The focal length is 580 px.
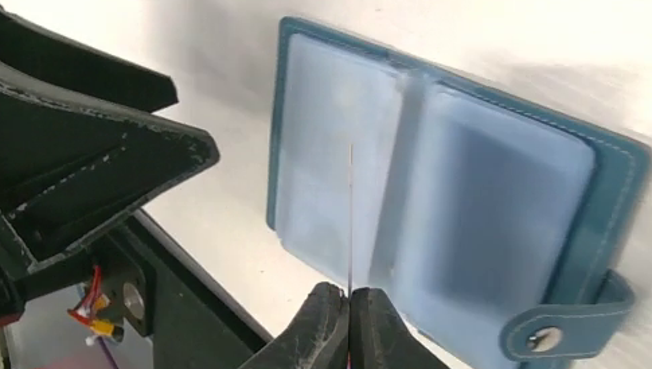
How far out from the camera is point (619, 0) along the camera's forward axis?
6.23 inches

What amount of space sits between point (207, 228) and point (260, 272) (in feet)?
0.168

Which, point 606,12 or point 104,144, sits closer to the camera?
point 606,12

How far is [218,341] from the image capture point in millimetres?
383

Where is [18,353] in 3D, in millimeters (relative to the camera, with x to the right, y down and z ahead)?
(-454, 250, 863)

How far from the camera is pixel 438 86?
0.197 metres

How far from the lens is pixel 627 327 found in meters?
0.176

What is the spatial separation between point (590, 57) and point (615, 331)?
0.081 metres

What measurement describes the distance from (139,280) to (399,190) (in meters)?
0.279

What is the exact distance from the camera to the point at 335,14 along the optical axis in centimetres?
23.8

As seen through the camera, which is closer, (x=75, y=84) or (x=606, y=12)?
(x=606, y=12)

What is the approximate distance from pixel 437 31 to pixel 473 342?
11.3 centimetres

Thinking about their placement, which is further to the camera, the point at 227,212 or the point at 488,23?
the point at 227,212

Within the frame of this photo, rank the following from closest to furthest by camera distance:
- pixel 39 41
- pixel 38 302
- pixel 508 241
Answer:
1. pixel 508 241
2. pixel 39 41
3. pixel 38 302

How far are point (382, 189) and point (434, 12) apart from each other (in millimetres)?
66

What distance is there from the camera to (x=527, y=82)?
18.3 centimetres

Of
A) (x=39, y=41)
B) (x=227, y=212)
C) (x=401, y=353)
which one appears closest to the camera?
(x=401, y=353)

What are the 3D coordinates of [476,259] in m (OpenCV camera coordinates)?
(0.053, 0.026, 0.199)

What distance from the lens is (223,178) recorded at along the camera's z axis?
1.077ft

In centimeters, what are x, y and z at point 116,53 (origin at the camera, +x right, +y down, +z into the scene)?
(-13.4, -8.3, 38.6)

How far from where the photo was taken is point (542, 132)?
0.565ft

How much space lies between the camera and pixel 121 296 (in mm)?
468

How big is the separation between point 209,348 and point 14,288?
15.0cm
